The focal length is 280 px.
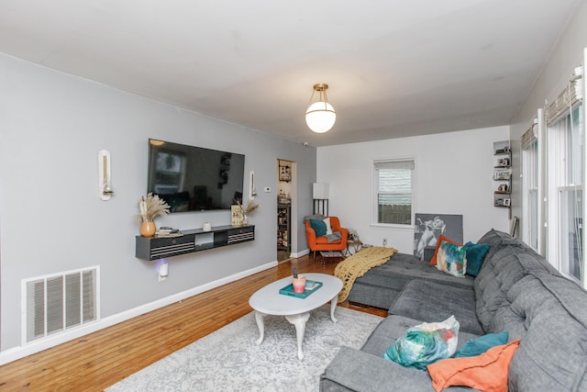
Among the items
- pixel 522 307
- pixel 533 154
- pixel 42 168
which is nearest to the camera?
pixel 522 307

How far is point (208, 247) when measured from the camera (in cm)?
361

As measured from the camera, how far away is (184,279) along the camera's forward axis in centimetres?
364

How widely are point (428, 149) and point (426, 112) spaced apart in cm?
166

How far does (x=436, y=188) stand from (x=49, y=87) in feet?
18.4

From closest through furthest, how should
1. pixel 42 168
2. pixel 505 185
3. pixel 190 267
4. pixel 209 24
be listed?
1. pixel 209 24
2. pixel 42 168
3. pixel 190 267
4. pixel 505 185

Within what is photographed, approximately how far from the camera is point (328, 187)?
6.24 meters

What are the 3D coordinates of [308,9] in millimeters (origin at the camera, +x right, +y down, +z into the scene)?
(91, -1125, 1685)

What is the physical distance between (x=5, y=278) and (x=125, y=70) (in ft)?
6.53

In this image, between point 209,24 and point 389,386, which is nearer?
point 389,386

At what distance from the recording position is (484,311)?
6.33 ft

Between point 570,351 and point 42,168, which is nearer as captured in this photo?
point 570,351

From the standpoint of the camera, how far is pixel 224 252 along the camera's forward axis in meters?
4.20

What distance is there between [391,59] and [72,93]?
9.56 ft

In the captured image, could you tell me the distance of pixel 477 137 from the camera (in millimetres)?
4805

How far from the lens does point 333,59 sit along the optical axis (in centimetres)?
229

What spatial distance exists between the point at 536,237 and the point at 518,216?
2.86 feet

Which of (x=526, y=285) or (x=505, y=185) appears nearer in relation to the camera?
(x=526, y=285)

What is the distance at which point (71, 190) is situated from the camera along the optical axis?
8.63 feet

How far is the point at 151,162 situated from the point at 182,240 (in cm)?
98

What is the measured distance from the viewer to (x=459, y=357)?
4.11 ft

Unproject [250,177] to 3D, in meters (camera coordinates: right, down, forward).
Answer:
(-0.71, -0.31, 4.67)

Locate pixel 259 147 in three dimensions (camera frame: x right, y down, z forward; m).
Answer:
(-0.60, -0.85, 4.86)
